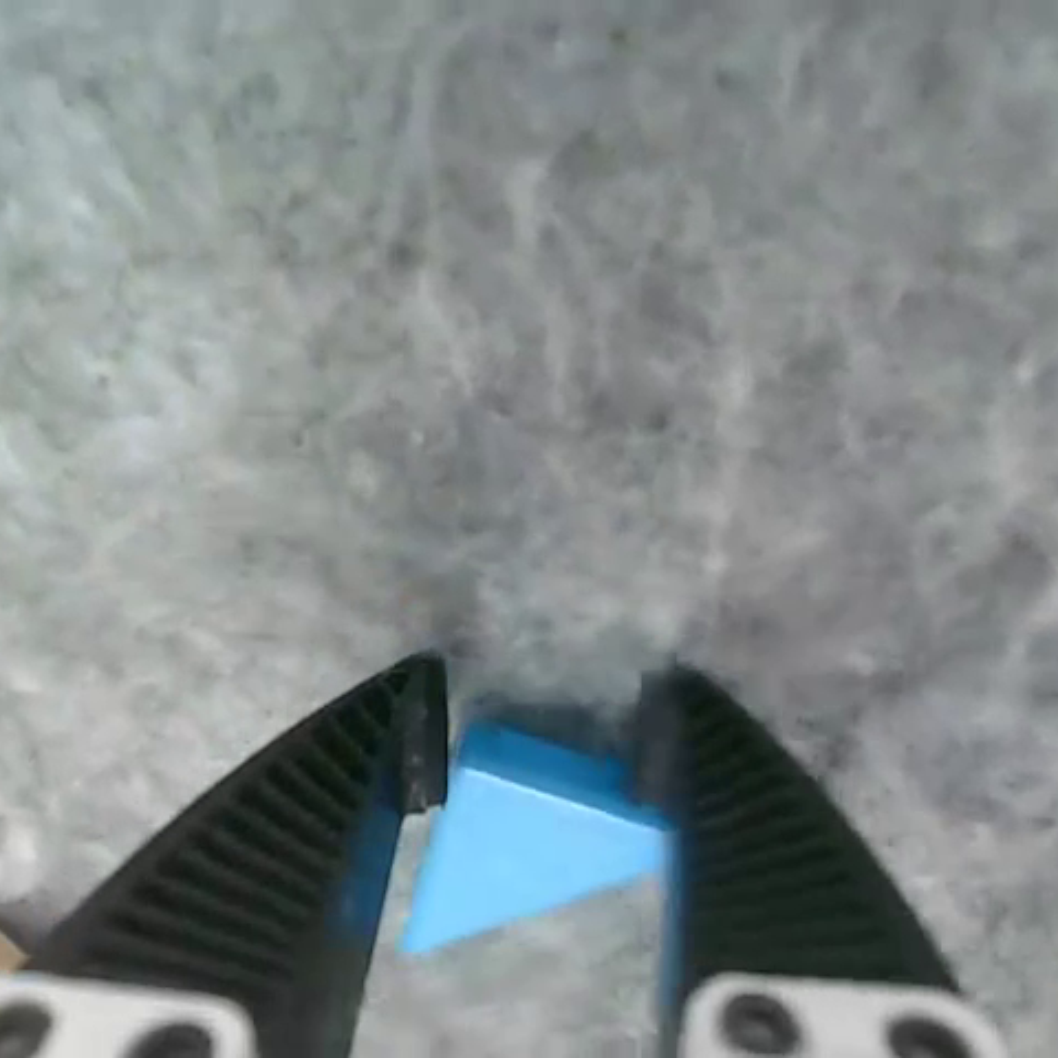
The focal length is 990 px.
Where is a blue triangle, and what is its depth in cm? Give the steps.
Pixel: (523, 847)
Edges: (433, 832), (614, 887)
Span in pixels = sqrt((614 - 433)**2 + (887 - 832)**2) = 189 px
Real span ~ 2.3 cm
Distance = focal length * real span / span in pixels = 990 * 2.3 / 189 = 12.0 cm
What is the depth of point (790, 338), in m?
0.101
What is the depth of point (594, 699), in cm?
11.9
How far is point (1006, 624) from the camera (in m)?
0.112
